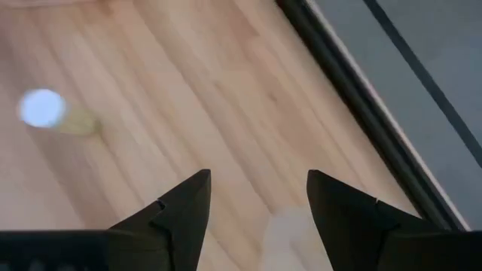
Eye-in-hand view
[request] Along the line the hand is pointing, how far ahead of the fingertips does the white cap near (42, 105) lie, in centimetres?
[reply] Approx. 6.8 cm
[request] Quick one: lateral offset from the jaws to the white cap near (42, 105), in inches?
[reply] Left 5.8 in
